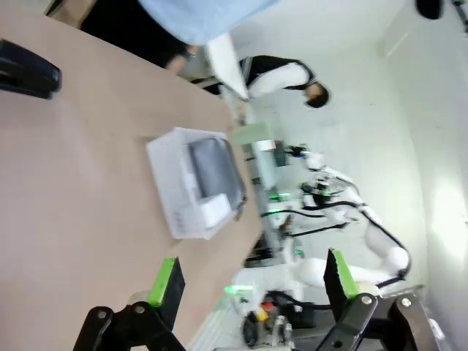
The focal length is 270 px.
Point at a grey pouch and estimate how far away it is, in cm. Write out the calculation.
Pixel: (216, 172)
Opposite edges: (199, 184), (238, 173)
Size in pixels = √((238 − 199)² + (184 − 173)²) = 41 px
Actual size ≈ 10.4 cm
Distance from the camera = focal length × actual size ÷ size in pixels = 270 × 10.4 ÷ 41 = 68.5 cm
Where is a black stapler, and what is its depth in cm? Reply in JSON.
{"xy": [28, 74], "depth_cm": 21.2}
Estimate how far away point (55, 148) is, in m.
0.287
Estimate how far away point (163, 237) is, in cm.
47.4
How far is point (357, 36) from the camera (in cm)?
250.1
